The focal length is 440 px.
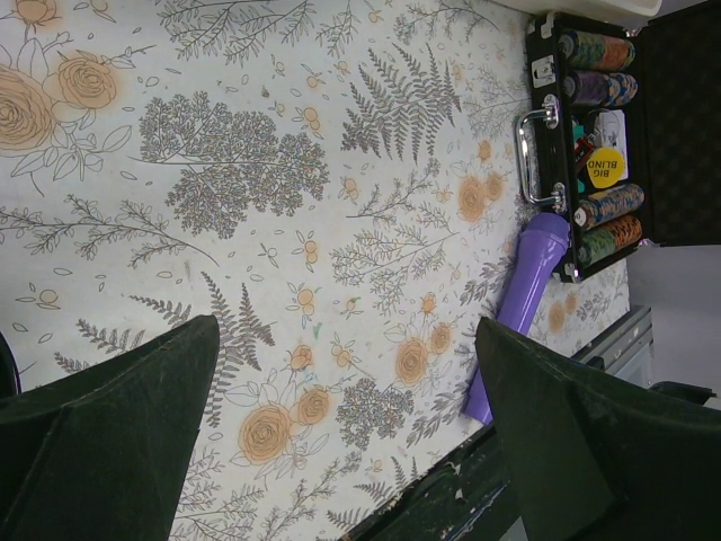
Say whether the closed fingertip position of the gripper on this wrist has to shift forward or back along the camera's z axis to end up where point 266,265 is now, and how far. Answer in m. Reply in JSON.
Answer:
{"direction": "forward", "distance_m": 0.153}

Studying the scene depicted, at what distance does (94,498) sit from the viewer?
0.257 feet

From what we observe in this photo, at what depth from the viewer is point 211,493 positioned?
0.926 feet

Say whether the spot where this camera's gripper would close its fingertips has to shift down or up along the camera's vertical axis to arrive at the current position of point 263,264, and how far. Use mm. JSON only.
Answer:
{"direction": "up", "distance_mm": 25}

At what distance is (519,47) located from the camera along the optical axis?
48.5 centimetres

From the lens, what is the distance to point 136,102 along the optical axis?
0.248m

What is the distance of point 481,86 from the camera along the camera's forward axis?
444 mm

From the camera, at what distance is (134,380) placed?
3.65 inches

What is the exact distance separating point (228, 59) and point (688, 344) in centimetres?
80.9

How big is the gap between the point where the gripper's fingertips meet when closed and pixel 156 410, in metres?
0.066

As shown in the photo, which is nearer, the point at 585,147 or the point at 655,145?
the point at 585,147

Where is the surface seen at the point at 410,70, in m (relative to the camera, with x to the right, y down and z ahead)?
(0.051, -0.177, 0.382)

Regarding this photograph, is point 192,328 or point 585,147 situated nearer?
point 192,328

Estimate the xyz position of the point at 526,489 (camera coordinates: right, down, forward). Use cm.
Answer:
(4.3, 5.3, 10.8)

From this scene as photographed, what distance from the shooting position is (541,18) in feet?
1.538

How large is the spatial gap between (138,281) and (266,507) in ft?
0.591

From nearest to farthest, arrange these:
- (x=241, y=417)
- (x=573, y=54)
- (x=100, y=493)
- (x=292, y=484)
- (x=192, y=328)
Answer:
(x=100, y=493), (x=192, y=328), (x=241, y=417), (x=292, y=484), (x=573, y=54)

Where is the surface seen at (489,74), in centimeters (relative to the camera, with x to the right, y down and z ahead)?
(14.2, -20.5, 45.1)

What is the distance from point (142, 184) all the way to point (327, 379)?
0.186 meters

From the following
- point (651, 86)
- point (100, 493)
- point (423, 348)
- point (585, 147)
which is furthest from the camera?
point (651, 86)

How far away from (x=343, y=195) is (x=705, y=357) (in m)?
0.710

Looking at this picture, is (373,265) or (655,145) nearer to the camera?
(373,265)

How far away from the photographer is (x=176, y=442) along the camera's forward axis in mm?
114

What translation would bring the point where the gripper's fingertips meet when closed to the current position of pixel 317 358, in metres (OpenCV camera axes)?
(-0.025, 0.045, 0.181)

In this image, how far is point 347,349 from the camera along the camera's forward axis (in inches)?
13.69

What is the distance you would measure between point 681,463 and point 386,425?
1.102 feet

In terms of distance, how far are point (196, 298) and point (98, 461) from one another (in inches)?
7.92
